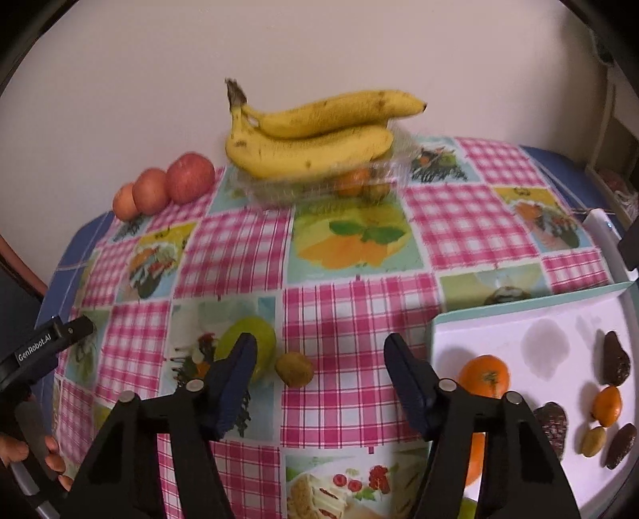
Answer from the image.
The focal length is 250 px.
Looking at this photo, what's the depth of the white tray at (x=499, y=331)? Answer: 14.1 centimeters
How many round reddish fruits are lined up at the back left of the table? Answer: There are three round reddish fruits there.
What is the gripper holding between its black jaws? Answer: Nothing, the jaws are open
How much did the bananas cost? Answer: Can't tell from the photo
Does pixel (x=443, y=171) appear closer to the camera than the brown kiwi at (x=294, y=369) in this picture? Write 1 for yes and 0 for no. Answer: 0
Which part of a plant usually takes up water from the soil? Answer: The roots
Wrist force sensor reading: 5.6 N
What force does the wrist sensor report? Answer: 5.6 N
